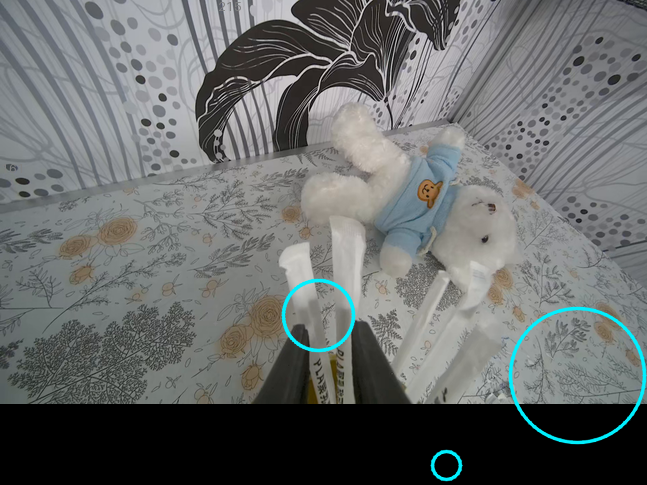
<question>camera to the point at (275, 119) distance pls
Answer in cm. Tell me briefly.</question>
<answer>The camera is 40.7 cm from the point at (275, 119).</answer>
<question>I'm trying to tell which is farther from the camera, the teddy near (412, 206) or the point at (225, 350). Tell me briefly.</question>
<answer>The teddy near (412, 206) sits farther back.</answer>
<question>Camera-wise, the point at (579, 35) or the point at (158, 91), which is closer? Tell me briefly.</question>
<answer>The point at (158, 91) sits closer.</answer>
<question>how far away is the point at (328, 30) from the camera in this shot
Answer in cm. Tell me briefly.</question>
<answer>About 34.7 cm from the camera.</answer>
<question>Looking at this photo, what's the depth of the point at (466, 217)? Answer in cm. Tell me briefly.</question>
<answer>Maybe 28.9 cm.</answer>
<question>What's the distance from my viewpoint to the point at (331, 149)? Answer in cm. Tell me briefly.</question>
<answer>46.5 cm or so.</answer>
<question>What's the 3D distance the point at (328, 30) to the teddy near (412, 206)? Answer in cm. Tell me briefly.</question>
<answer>Looks like 27.9 cm.</answer>
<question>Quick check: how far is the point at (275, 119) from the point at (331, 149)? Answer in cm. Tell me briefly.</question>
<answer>Approximately 12.3 cm.</answer>
